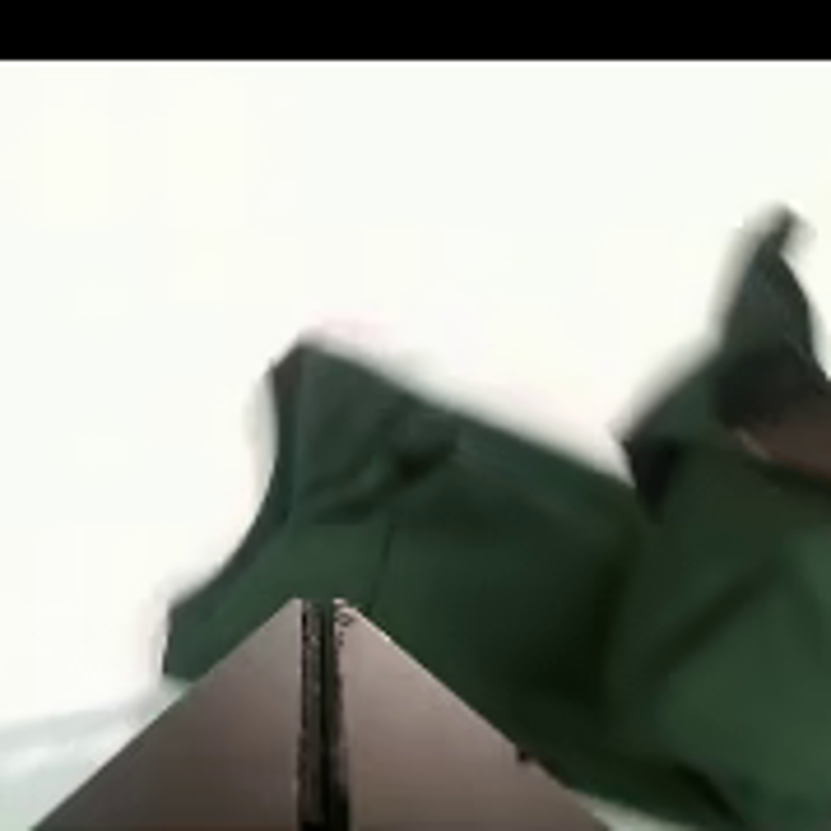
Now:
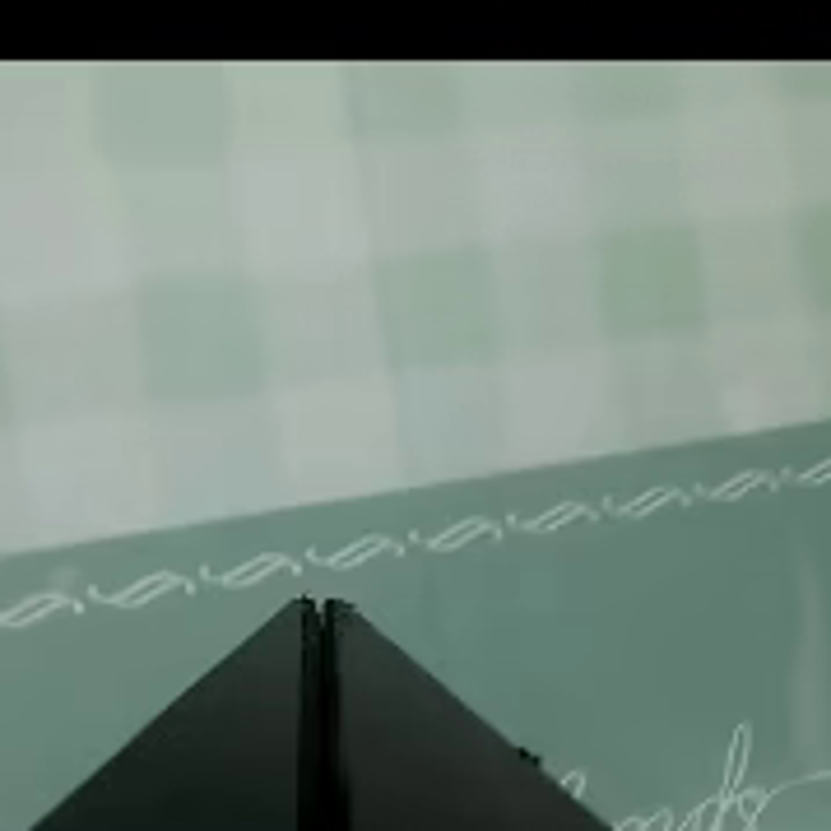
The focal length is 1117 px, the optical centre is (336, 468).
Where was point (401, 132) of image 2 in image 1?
[272, 445]
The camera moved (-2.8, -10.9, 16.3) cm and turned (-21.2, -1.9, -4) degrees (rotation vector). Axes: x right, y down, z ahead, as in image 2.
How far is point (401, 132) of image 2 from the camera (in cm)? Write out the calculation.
Same point in image 1: (272, 445)
Lens distortion: small
Without the rotation = (272, 445) rotated by (21.2, 1.9, 4) degrees = (323, 5)
Disparity in y = 5 - 132 = -127 px
Pixels from centre = 5 - 468 = -463 px
Depth = (focal length * move down - pixels from centre * move ahead) / disparity = (1117 * (-10.9) - (-463) * 16.3) / (-127) = (-12175.3 - (-7546.9)) / (-127) = -4628.4 / (-127) = 36.4 cm
